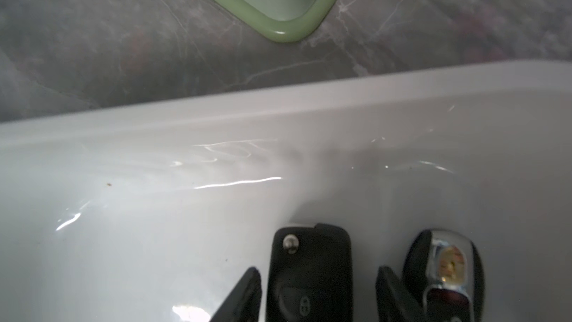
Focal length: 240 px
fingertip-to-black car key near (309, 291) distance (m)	0.008
